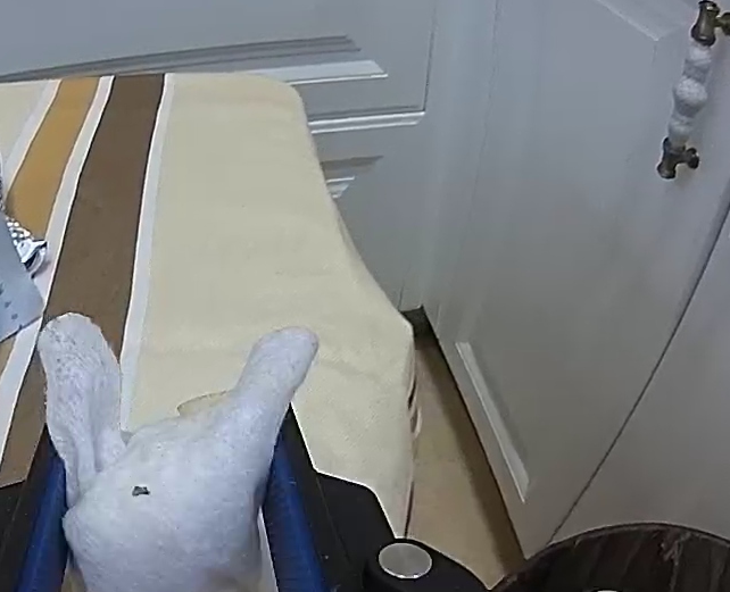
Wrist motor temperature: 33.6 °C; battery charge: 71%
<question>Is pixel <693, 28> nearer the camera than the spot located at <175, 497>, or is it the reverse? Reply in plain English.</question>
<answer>Looks like the spot located at <175, 497>.</answer>
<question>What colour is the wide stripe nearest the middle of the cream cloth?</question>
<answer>Brown</answer>
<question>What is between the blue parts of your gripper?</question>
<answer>A white, soft-looking thing</answer>
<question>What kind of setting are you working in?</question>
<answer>It is an indoor space with panelled cupboards or doors beside a cloth-covered surface.</answer>
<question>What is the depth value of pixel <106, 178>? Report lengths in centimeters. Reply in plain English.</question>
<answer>Roughly 28.7 cm from the viewpoint.</answer>
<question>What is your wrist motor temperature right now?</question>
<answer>33.6 °C</answer>
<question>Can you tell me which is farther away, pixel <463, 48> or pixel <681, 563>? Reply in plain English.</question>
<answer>I'd go with pixel <463, 48>.</answer>
